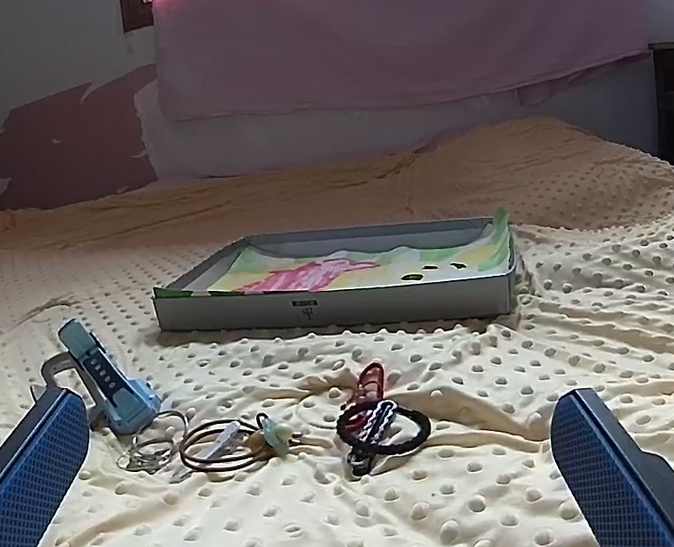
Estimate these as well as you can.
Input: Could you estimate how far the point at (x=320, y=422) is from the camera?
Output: In camera coordinates, the point at (x=320, y=422) has a depth of 0.35 meters.
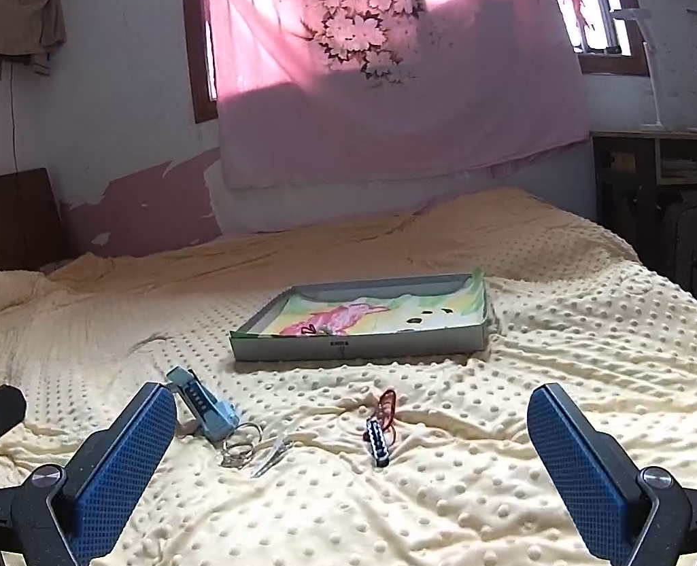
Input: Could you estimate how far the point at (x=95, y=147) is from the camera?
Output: In camera coordinates, the point at (x=95, y=147) has a depth of 1.56 meters.
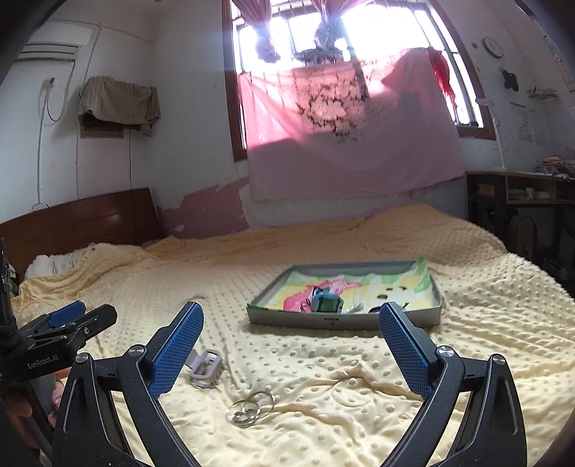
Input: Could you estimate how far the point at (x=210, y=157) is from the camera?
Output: In camera coordinates, the point at (x=210, y=157) has a depth of 1.43 meters.
